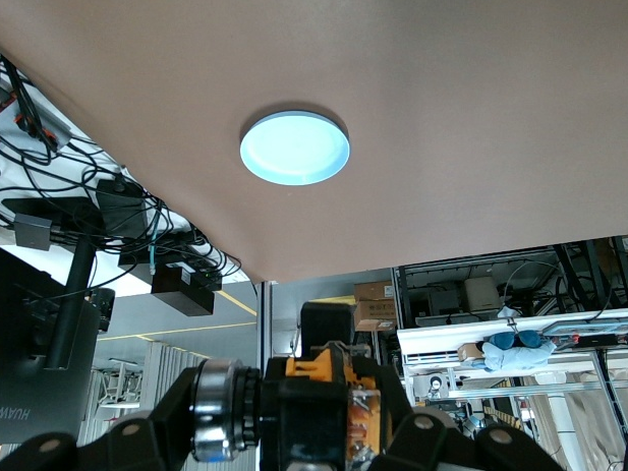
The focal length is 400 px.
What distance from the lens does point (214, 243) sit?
1008mm

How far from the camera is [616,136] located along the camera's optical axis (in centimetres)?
68.2

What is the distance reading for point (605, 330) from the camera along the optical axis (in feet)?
6.659

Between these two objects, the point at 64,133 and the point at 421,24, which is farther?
the point at 64,133

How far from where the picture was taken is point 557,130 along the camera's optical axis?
26.11 inches

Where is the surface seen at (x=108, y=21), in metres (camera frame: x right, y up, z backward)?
(-0.245, 0.255, -0.466)

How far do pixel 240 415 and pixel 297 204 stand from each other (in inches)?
28.75

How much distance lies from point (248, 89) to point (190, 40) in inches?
3.98

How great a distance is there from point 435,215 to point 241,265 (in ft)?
1.813

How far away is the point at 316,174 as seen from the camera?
741 mm

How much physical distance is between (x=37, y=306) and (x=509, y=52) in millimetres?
955

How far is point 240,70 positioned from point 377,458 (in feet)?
1.760

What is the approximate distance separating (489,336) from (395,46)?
2.043 metres

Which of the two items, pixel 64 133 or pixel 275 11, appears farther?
pixel 64 133

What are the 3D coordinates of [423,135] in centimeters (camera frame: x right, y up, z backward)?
(18.6, 16.9, -66.5)

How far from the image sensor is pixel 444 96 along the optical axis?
23.13 inches

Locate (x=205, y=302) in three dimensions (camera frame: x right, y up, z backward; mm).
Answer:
(-316, -195, -1143)

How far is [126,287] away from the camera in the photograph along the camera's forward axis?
1.269 metres

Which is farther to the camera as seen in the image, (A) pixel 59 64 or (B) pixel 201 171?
(B) pixel 201 171

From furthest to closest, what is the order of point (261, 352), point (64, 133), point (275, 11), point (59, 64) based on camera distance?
1. point (261, 352)
2. point (64, 133)
3. point (59, 64)
4. point (275, 11)

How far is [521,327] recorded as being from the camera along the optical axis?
2.025m

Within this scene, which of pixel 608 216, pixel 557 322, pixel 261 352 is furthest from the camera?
pixel 557 322

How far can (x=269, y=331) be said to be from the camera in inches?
48.49
